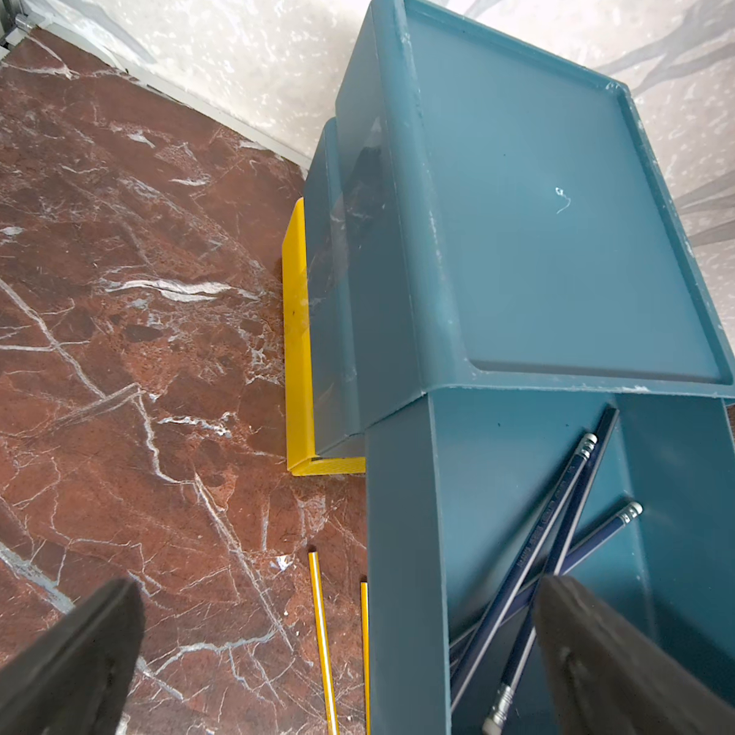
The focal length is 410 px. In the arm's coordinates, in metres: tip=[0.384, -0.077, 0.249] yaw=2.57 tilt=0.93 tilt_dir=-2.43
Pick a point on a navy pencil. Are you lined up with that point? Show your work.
Navy pencil: pixel (476, 649)
Where the gripper would land if it went straight down: (219, 568)
Error right in the image ≈ 0.098 m
Error up in the image ≈ -0.029 m
Image right, in the arm's axes = (cos(yaw), sin(yaw)) = (cos(2.57), sin(2.57)) = (-0.841, 0.541)
Image up, in the arm's axes = (-sin(yaw), cos(yaw)) = (-0.541, -0.841)
Move = error right · image right + error up · image up = 0.098 · (-0.841, 0.541) + (-0.029) · (-0.541, -0.841) = (-0.067, 0.077) m
Target = tip + move = (0.384, -0.077) + (-0.067, 0.077) = (0.317, 0.000) m
Distance to move = √((-0.067)² + 0.077²) = 0.102 m
Lined up (within 0.02 m)? 0.102 ≥ 0.02, so no
